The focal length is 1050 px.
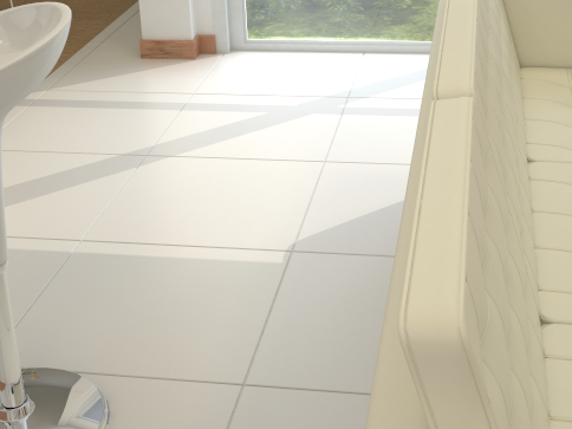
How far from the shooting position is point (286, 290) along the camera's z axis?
123 inches

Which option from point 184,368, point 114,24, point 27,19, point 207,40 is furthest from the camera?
point 114,24

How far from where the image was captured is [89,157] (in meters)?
4.06

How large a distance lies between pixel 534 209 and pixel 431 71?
42cm

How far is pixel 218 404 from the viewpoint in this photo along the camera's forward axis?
2.64 m

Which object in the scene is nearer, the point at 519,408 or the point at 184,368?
the point at 519,408

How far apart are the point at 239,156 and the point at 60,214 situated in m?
0.74

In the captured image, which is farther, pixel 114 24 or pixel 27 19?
pixel 114 24

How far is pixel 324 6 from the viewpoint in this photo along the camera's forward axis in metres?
5.05

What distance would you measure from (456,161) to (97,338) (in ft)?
5.18

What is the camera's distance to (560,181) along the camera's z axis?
8.70 feet

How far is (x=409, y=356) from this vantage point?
1.24 meters

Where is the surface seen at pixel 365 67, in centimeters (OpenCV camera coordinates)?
(38, -69, 489)

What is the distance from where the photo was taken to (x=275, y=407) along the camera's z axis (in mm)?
2623

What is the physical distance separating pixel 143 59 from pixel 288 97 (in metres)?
0.96

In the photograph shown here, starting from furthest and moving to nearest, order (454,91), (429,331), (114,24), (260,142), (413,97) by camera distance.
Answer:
(114,24), (413,97), (260,142), (454,91), (429,331)

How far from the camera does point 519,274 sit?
1.91 meters

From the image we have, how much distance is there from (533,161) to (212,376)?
3.31 feet

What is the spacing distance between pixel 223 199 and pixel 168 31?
1.68 metres

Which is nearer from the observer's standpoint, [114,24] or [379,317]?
[379,317]

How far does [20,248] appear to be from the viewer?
3.42 metres

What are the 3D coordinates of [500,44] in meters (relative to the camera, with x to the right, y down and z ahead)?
(0.59, -0.46, 2.82)

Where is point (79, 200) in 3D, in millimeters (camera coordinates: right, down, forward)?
(-729, -52, 3724)
